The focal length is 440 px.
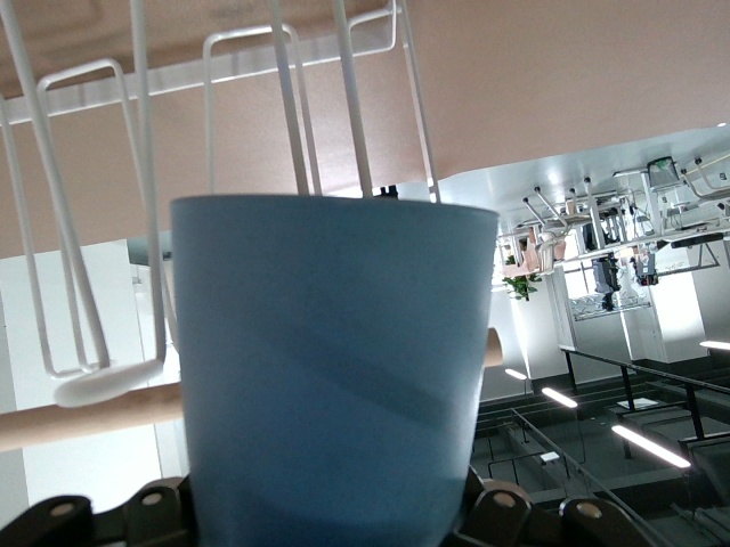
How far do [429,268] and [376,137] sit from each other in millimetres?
331

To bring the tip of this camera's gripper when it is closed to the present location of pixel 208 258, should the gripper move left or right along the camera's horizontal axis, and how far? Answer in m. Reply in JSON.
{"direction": "left", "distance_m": 0.019}

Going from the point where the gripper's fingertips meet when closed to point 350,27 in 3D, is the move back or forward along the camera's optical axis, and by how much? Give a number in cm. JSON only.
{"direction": "forward", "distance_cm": 5.1}

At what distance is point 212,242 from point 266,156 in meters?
0.327

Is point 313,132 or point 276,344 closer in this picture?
point 276,344

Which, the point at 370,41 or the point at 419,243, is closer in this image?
the point at 419,243

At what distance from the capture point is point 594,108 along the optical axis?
417mm

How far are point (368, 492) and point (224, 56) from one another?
22.7 cm

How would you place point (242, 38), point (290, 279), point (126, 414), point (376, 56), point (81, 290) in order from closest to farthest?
point (290, 279) → point (126, 414) → point (81, 290) → point (242, 38) → point (376, 56)

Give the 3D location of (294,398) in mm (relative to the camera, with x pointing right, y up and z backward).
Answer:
(-13, -22, -80)

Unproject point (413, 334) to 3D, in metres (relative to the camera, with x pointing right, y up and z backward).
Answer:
(0.008, -0.010, -0.082)

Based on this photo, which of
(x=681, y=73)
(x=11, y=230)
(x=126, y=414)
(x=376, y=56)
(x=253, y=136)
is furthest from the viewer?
(x=11, y=230)

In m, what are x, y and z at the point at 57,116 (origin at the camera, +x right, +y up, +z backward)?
(-0.183, 0.095, -0.258)

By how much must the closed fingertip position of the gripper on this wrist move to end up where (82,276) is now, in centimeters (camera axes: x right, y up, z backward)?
(-11.2, 6.3, -2.3)

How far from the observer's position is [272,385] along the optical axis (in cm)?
8.1

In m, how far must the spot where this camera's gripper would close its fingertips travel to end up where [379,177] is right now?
0.393

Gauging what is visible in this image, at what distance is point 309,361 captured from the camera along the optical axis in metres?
0.079

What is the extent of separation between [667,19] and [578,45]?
0.052 metres

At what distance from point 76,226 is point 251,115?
298 mm

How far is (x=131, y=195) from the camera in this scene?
0.412 m

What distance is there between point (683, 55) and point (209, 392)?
41.6 centimetres

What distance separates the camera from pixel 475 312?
90 mm

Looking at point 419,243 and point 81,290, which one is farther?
point 81,290

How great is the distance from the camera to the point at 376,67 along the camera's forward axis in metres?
0.268

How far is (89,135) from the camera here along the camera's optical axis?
284 millimetres

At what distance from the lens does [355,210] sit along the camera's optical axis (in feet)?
0.243

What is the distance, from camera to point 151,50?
214 mm
